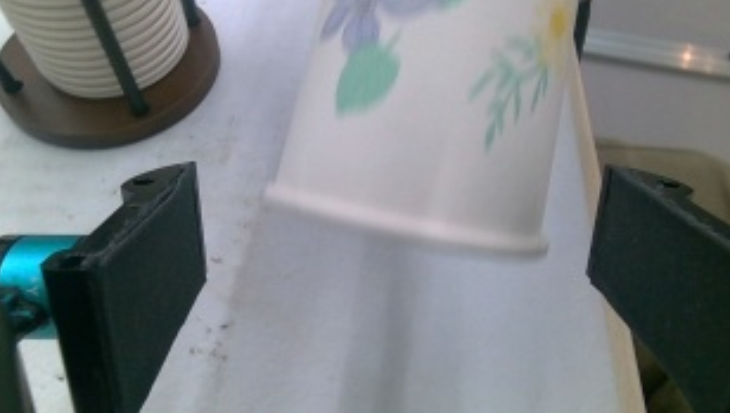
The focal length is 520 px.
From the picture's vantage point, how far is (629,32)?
1.111m

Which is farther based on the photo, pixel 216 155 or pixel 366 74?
pixel 216 155

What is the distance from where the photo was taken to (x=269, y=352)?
18.8 cm

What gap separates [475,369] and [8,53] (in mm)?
264

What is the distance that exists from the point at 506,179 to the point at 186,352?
134 mm

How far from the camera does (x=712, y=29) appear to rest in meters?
1.120

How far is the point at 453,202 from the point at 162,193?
0.193ft

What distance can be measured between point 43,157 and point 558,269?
0.753 ft

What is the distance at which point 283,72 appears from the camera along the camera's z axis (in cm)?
26.3

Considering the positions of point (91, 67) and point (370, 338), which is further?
point (91, 67)

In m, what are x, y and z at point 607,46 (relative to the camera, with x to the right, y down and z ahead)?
(0.514, -0.339, 1.087)

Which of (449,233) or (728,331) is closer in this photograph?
(728,331)

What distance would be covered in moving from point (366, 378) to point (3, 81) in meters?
0.210

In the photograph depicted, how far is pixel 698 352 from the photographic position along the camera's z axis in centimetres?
7.9

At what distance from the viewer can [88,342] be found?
69 mm

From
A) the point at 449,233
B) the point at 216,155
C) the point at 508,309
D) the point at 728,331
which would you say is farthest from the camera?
the point at 216,155

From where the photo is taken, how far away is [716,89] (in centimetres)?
103.3

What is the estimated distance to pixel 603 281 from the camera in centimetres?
10.6

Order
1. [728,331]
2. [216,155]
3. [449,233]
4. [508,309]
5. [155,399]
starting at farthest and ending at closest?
[216,155] → [508,309] → [155,399] → [449,233] → [728,331]

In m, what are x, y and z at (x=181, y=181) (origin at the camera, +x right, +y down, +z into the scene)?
(-0.035, -0.005, 0.097)

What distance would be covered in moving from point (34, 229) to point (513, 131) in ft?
0.646

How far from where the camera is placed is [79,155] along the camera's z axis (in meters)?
0.230

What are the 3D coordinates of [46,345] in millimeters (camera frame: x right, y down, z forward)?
(-116, 51, 185)
